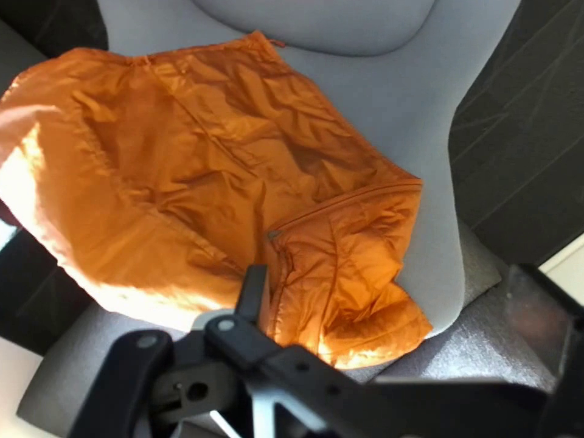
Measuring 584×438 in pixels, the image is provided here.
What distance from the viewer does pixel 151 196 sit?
541 millimetres

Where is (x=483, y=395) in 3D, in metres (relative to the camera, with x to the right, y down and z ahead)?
(0.039, 0.036, 0.090)

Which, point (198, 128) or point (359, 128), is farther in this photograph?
point (359, 128)

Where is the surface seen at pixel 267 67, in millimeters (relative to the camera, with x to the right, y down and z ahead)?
(-43, -267, 790)

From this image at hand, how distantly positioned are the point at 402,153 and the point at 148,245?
18.19 inches

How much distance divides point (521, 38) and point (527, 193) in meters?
0.517

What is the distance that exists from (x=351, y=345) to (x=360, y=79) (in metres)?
0.550

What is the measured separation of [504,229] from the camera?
154.9 cm

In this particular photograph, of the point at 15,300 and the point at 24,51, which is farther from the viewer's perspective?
the point at 15,300

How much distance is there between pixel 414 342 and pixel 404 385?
1.499ft

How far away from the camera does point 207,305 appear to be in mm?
478

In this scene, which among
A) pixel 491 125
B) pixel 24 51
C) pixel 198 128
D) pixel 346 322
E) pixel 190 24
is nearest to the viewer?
pixel 346 322

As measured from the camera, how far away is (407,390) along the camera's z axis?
0.093m

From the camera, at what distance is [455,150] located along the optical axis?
54.80 inches

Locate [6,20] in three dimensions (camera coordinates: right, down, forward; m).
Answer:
(-0.694, -0.482, 1.114)

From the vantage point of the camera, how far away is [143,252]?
49.3 cm

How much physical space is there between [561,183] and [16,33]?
1620 millimetres

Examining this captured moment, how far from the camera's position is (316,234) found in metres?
0.507

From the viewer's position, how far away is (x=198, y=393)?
0.115 m

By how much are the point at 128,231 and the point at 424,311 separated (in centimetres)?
36.4

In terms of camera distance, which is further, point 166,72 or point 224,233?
point 166,72

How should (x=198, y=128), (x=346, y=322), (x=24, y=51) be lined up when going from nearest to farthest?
(x=346, y=322) < (x=198, y=128) < (x=24, y=51)

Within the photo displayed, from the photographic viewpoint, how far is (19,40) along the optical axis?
105.9 cm
